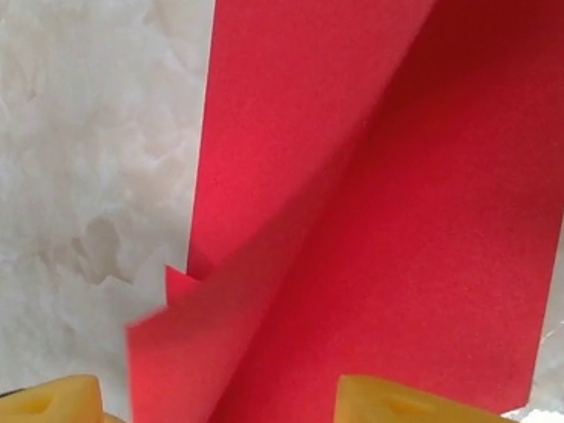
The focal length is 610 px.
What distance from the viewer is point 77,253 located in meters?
0.248

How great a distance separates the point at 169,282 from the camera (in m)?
0.205

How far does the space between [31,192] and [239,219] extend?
13.8 cm

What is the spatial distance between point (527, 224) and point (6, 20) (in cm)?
22.9

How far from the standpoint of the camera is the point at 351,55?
5.44 inches

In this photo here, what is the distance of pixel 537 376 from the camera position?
0.416 feet

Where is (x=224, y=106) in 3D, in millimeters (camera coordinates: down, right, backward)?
(-30, -16, -170)

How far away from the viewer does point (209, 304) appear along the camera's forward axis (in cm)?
18.2

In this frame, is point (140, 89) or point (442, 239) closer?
point (442, 239)

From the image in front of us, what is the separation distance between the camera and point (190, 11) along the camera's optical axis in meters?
0.171

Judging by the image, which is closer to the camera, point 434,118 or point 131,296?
point 434,118

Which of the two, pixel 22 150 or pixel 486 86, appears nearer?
pixel 486 86

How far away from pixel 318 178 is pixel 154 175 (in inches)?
2.81

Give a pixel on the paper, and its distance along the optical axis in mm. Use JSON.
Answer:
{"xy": [416, 201], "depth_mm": 135}

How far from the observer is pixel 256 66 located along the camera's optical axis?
0.158 meters

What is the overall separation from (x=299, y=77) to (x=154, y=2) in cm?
6.3

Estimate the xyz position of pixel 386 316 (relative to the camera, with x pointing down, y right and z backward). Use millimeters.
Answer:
(24, 24, -145)

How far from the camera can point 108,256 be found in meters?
0.232
